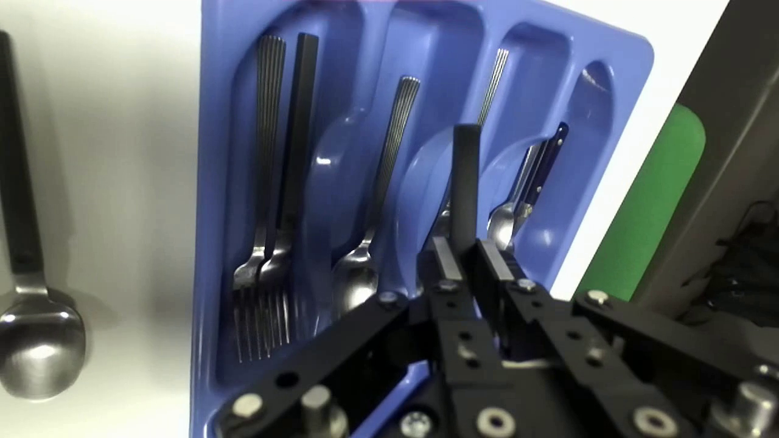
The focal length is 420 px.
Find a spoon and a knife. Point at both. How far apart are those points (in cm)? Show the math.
Spoon: at (356, 280), depth: about 29.0 cm
Knife: at (465, 182), depth: about 16.2 cm
Offset across the image: about 7.6 cm
Depth offset = 29.0 - 16.2 = 12.8 cm
Total distance = sqrt(offset across the image^2 + depth offset^2) = sqrt(7.6^2 + 12.8^2) = 14.9 cm
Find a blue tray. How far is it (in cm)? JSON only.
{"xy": [210, 182], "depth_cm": 19.3}
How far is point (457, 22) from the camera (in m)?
0.23
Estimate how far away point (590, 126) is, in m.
0.30
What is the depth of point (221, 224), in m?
0.20
